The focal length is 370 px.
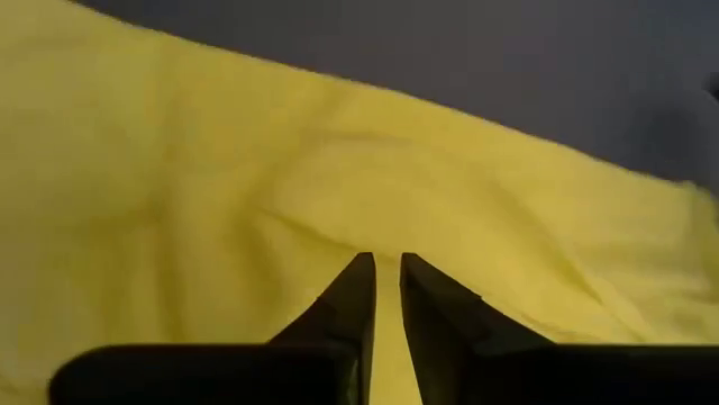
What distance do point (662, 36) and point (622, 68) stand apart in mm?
68

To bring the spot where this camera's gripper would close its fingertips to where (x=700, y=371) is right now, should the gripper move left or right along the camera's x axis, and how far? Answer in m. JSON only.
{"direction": "right", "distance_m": 0.023}

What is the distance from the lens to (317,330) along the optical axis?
0.203 ft

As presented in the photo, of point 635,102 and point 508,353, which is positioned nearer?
point 508,353

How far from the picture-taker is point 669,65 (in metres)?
0.295

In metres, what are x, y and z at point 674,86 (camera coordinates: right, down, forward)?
(0.256, -0.099, 0.295)

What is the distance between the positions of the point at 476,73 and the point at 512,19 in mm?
51

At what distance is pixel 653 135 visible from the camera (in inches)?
10.95

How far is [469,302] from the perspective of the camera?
0.239 feet

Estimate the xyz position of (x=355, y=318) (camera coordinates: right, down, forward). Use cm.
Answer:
(-0.1, 2.0, 6.6)

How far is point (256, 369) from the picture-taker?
0.113 feet

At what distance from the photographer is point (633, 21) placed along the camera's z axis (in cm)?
27.8

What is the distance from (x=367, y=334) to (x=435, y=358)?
18mm

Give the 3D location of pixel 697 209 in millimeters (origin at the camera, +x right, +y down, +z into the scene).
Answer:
(263, 3, 283)

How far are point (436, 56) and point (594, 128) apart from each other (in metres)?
0.134

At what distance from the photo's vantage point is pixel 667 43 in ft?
0.972

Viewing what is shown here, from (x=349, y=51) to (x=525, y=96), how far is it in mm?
116

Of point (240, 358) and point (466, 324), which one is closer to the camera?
point (240, 358)

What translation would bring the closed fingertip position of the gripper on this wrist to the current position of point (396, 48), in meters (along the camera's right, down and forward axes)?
(0.007, -0.099, 0.075)

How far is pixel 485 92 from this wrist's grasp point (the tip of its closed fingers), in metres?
0.143

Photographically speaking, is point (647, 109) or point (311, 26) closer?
point (311, 26)

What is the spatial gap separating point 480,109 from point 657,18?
0.713ft

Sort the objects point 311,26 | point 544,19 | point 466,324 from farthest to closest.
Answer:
1. point 544,19
2. point 311,26
3. point 466,324

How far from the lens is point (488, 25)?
8.40 inches

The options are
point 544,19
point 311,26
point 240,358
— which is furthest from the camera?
point 544,19

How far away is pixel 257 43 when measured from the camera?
0.155m

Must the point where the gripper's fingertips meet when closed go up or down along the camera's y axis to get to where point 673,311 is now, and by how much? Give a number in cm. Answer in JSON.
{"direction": "down", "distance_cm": 5.8}
